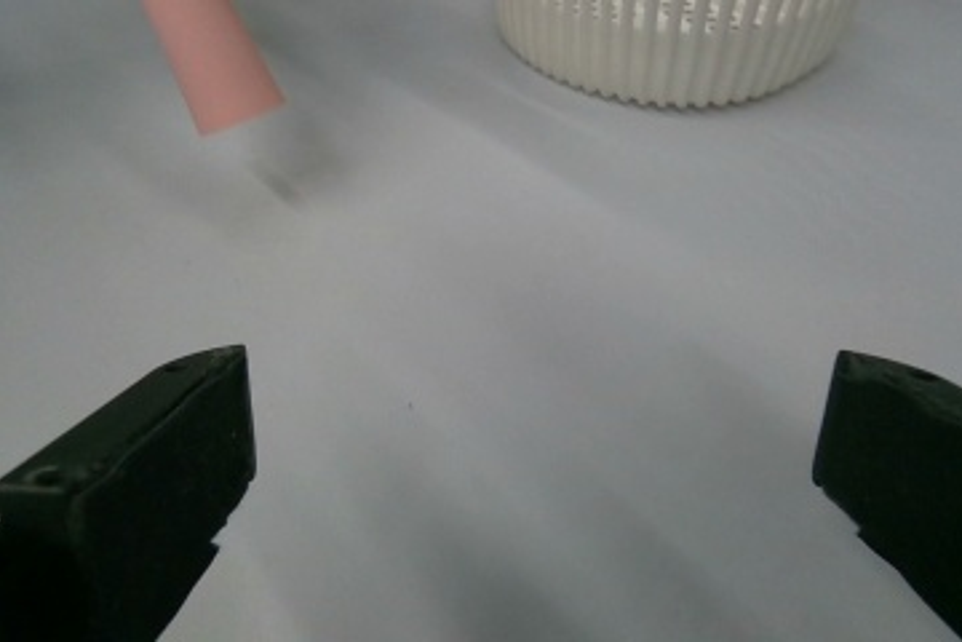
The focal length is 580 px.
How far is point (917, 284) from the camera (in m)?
0.161
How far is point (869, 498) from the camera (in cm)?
7.8
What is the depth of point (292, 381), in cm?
16.6
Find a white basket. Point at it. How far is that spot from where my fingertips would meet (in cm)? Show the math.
Where the fingertips would meet: at (520, 354), depth ~ 11.2 cm
White basket: at (653, 52), depth ~ 20.1 cm
Forward = object depth - fingertip depth = 20.1 - 11.2 = 8.9 cm
Right of the fingertips ~ 5.3 cm
Down from the fingertips ~ -10.0 cm
Straight-line distance = sqrt(forward**2 + right**2 + down**2) = sqrt(8.9**2 + 5.3**2 + (-10.0)**2) = 14.4 cm
